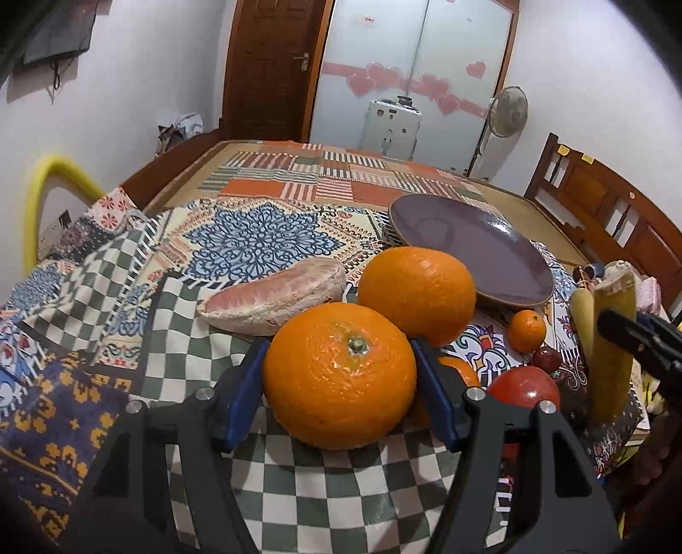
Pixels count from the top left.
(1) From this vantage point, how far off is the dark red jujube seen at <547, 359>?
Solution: 0.142 m
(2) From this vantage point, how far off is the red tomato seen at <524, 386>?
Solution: 0.095 m
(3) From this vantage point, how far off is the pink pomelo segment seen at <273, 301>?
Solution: 0.143 m
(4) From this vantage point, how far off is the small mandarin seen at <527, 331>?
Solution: 0.152 m
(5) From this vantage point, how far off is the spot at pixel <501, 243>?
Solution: 0.274 m
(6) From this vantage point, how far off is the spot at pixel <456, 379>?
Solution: 0.081 m
